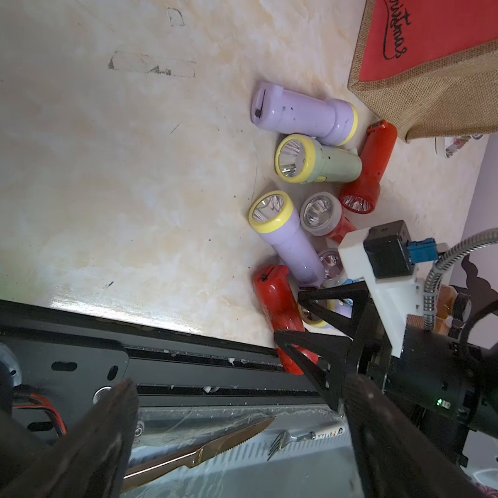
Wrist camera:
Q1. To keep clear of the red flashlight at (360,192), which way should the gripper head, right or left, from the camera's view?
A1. left

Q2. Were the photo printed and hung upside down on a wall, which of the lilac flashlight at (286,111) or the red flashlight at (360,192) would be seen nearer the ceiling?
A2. the red flashlight

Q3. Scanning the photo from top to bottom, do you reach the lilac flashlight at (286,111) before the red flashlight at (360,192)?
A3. yes

